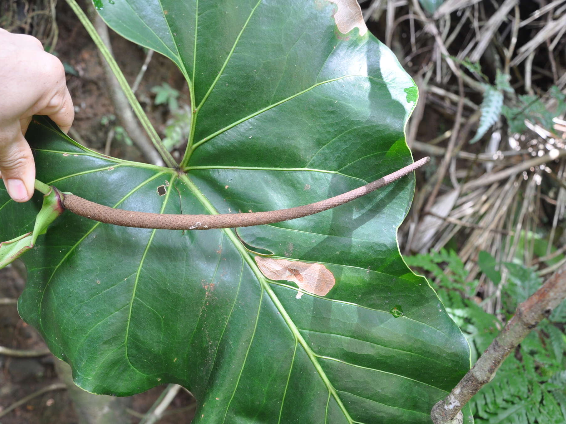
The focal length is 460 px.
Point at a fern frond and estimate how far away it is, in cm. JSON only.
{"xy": [489, 111], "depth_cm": 58.9}
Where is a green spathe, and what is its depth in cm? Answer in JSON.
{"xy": [4, 255], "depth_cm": 32.6}
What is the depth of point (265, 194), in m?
0.376
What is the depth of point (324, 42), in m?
0.351
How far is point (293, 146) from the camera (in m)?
0.364
